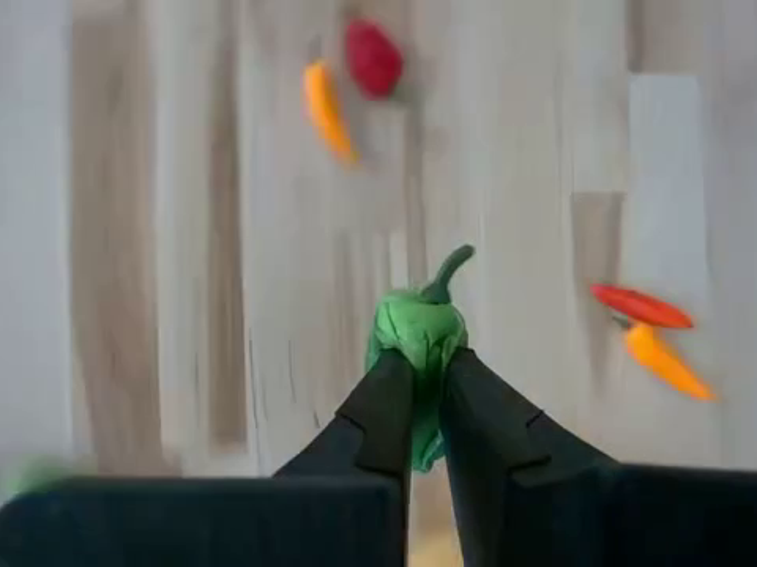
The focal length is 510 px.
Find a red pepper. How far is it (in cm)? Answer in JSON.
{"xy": [639, 306], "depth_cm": 28.0}
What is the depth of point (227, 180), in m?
0.269
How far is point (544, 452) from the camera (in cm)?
6.3
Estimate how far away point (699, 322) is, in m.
0.292
